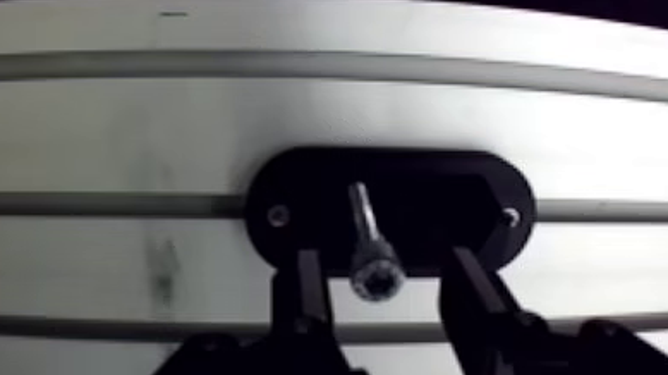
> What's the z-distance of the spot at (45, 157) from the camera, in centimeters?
Roughly 21.6 cm.
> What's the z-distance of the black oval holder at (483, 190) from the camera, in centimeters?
Roughly 22.9 cm.
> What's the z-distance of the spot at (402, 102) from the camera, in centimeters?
Roughly 22.7 cm.
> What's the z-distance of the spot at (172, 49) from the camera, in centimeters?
Roughly 21.4 cm.
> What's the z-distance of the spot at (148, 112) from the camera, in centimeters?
Roughly 21.7 cm.
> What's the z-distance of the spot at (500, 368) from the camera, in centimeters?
Roughly 12.8 cm.
